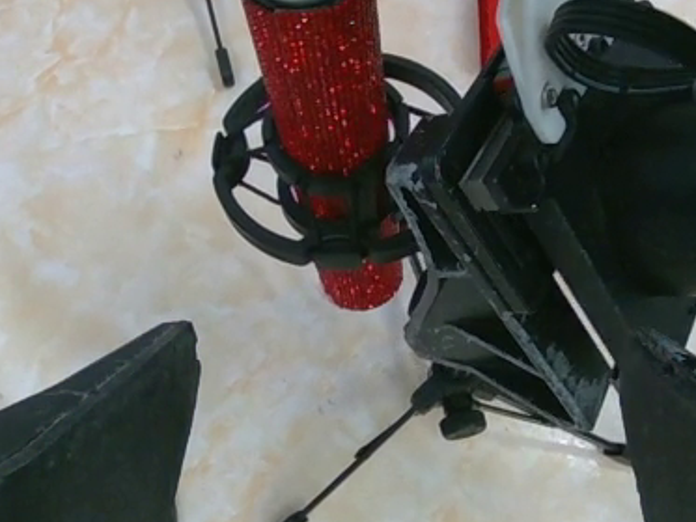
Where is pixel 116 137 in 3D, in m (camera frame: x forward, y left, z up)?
(0.491, 0.138, 0.075)

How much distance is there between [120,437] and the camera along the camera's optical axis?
4.41 inches

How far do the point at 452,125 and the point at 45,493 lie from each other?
0.122m

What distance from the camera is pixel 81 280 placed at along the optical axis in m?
0.459

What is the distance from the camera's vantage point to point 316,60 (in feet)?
0.774

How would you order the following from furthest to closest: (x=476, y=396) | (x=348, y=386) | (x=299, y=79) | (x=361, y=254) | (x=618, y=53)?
(x=348, y=386)
(x=476, y=396)
(x=361, y=254)
(x=299, y=79)
(x=618, y=53)

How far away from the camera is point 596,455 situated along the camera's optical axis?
43.0 cm

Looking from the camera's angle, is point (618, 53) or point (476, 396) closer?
point (618, 53)

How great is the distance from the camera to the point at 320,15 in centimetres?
22.3

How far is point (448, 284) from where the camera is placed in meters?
0.239

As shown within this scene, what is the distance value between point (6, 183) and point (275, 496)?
0.238 metres

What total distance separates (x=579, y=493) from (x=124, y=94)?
35.3cm

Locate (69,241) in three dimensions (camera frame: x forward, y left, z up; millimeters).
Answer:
(467, 156, 11)

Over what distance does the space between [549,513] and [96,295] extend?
0.893 ft

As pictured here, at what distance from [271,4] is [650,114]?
10.5 cm

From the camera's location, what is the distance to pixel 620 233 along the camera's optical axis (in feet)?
0.608

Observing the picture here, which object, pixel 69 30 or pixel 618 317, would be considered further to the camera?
pixel 69 30

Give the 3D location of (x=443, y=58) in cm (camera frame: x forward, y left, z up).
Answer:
(51.6, -6.2, 13.1)

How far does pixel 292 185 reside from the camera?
0.286 meters

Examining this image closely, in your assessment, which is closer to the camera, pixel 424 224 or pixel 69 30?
pixel 424 224

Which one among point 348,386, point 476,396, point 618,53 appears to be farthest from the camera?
point 348,386

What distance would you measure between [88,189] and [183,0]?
14.3cm

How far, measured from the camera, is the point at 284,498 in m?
0.420
